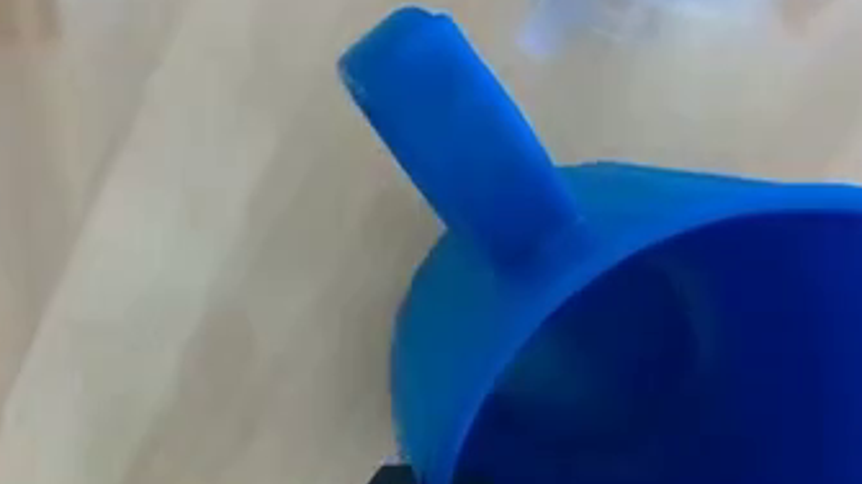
Compared with the cup, which side edge of the frame is the handle closer to, left or right?
=> left
If I tell someone to run a cable straight from the camera to one object, which needs less cable, the handle or the cup?
=> the handle
Of the handle or the cup, which one would someone be wrong to call the one on the right in this photo?
=> the handle
When rendering a z-buffer whose values increase with distance from the camera, which has the smaller value, the handle or the cup?
=> the handle
Counting pixel rows from the top of the image, which of the handle or the cup has the lower row index?
=> the handle
